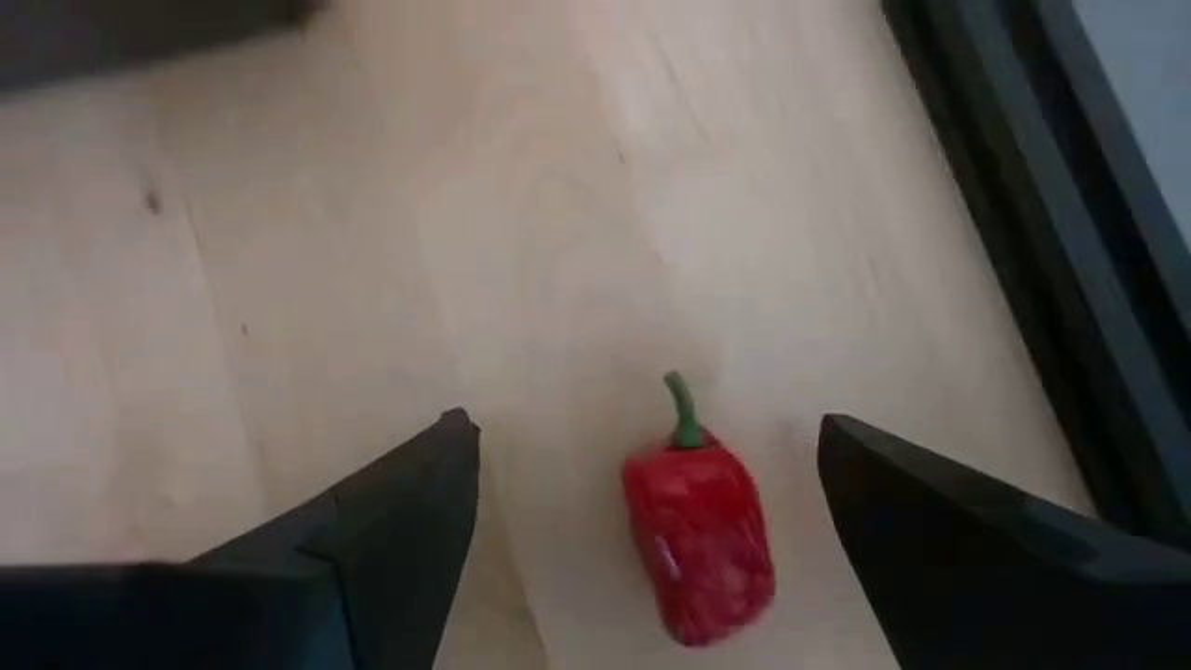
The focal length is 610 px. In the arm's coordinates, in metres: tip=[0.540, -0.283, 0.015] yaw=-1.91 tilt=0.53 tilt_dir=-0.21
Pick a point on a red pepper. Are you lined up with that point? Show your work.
Red pepper: at (693, 495)
Spot straight below the gripper: (657, 441)
Offset right in the picture ≈ 0.006 m
Offset up in the picture ≈ -0.010 m
Picture right, in the arm's axes = (cos(yaw), sin(yaw)) = (cos(-1.91), sin(-1.91)) = (-0.333, -0.943)
Picture up, in the arm's axes = (-sin(yaw), cos(yaw)) = (0.943, -0.333)
Move = offset right × picture right + offset up × picture up = 0.006 × (-0.333, -0.943) + (-0.010) × (0.943, -0.333) = (-0.011, -0.002) m
New position = tip + move = (0.540, -0.283) + (-0.011, -0.002) = (0.529, -0.285) m
Length of the move = √((-0.011)² + (-0.002)²) = 0.011 m
Lined up (within 0.02 m)? 0.011 < 0.02, so yes
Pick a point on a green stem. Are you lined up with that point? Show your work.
Green stem: at (689, 434)
Spot straight below the gripper: (657, 441)
Offset right in the picture ≈ 0.006 m
Offset up in the picture ≈ 0.001 m
Picture right, in the arm's axes = (cos(yaw), sin(yaw)) = (cos(-1.91), sin(-1.91)) = (-0.333, -0.943)
Picture up, in the arm's axes = (-sin(yaw), cos(yaw)) = (0.943, -0.333)
Move = offset right × picture right + offset up × picture up = 0.006 × (-0.333, -0.943) + 0.001 × (0.943, -0.333) = (-0.001, -0.006) m
New position = tip + move = (0.540, -0.283) + (-0.001, -0.006) = (0.539, -0.289) m
Length of the move = √((-0.001)² + (-0.006)²) = 0.006 m
Lined up (within 0.02 m)? 0.006 < 0.02, so yes
